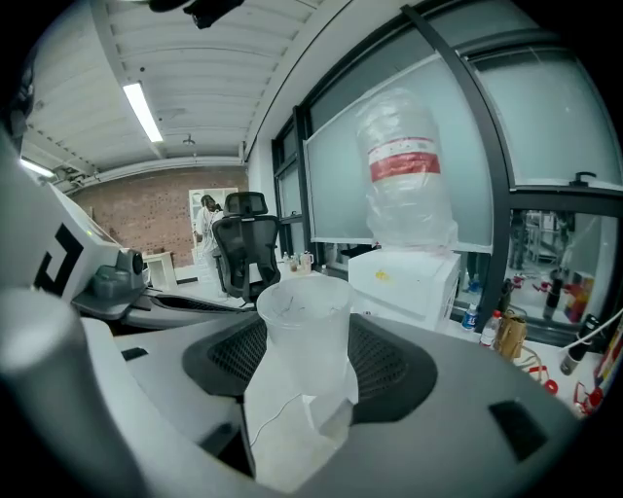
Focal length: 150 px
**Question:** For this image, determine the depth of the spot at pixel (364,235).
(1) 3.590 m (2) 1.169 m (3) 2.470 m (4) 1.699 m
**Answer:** (2) 1.169 m

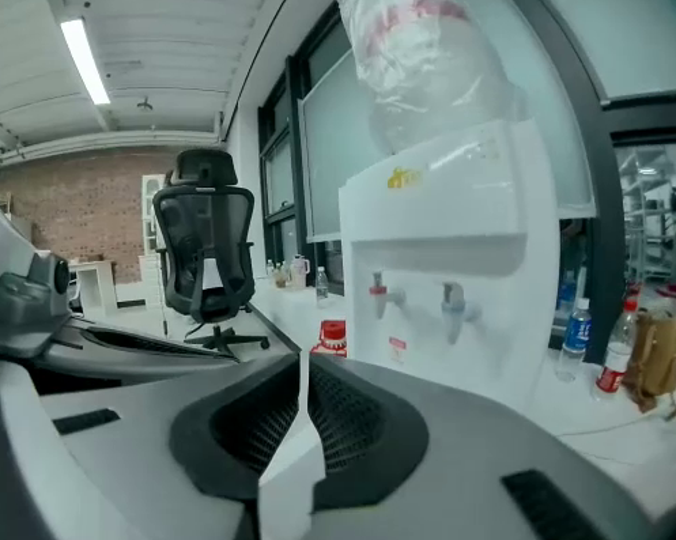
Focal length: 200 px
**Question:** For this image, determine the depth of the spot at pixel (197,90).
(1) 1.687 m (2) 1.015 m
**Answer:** (1) 1.687 m

